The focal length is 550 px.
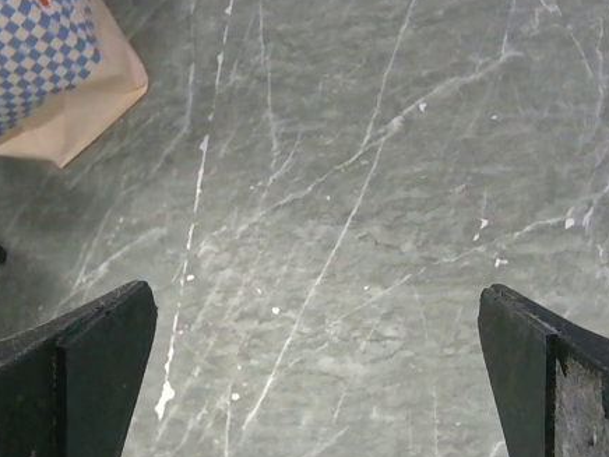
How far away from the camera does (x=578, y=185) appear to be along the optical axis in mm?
506

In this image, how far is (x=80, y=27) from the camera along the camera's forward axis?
0.640 meters

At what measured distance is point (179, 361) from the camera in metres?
0.593

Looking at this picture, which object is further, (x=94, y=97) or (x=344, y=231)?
(x=94, y=97)

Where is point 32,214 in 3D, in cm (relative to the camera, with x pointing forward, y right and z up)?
(73.0, -35.2, 1.8)

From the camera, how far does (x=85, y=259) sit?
678mm

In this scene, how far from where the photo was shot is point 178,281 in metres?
0.624

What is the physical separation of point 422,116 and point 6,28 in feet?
1.432

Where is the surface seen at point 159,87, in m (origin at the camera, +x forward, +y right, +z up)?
(0.723, -0.187, 0.183)

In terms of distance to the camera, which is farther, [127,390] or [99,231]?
[99,231]

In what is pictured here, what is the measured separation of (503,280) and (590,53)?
0.252 m

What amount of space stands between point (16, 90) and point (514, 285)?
567mm

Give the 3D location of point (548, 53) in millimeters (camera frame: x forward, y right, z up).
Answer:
(555, 254, 182)

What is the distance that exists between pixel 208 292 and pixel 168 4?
1.373 ft

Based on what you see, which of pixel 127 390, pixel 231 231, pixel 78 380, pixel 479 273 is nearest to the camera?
pixel 78 380

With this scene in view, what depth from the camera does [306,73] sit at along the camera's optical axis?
0.650 meters

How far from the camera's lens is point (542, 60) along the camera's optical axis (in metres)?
0.555

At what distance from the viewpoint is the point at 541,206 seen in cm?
51.2

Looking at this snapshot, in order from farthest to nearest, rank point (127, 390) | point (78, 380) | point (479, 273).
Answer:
1. point (479, 273)
2. point (127, 390)
3. point (78, 380)

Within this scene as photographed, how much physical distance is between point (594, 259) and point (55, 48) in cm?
59.6

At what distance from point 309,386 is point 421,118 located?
0.987ft

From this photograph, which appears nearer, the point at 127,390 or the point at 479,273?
the point at 127,390

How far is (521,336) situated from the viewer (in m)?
0.112
